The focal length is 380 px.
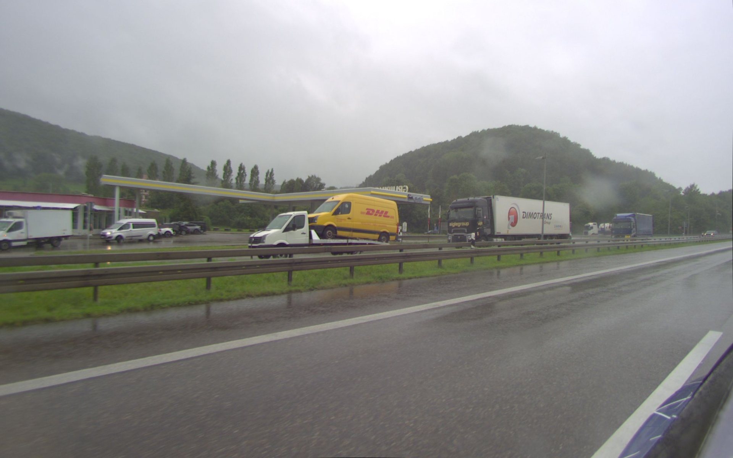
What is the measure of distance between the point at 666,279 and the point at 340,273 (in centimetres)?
977

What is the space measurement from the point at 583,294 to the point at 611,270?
262 inches

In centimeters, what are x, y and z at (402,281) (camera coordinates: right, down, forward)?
(115, 156, 1074)

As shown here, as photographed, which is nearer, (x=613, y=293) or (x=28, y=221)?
(x=613, y=293)

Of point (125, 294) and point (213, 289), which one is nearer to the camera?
point (125, 294)

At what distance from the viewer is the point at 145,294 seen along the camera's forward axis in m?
7.35

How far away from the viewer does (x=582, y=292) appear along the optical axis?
863 centimetres

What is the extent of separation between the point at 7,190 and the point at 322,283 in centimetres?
5087

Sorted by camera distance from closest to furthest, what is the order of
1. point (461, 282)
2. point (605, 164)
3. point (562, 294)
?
1. point (605, 164)
2. point (562, 294)
3. point (461, 282)

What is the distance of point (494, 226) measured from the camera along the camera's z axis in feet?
93.5

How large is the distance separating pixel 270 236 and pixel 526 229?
75.0 feet

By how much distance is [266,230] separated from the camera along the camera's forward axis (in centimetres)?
1756

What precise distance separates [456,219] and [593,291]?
19301mm

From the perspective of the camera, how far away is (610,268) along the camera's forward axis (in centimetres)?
1434

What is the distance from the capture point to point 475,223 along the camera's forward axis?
27.0 metres

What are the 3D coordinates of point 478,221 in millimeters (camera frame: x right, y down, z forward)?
(8336, -175, 27045)

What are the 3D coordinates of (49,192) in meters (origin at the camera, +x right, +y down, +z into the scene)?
(-35.32, -3.50, 42.90)

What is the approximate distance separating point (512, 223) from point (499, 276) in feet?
66.7

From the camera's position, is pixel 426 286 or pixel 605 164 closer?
pixel 605 164

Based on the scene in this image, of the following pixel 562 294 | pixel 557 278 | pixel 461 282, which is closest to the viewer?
pixel 562 294

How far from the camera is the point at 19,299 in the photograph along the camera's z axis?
7493 millimetres

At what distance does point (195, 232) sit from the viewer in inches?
2371

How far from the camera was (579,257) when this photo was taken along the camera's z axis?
19.2m
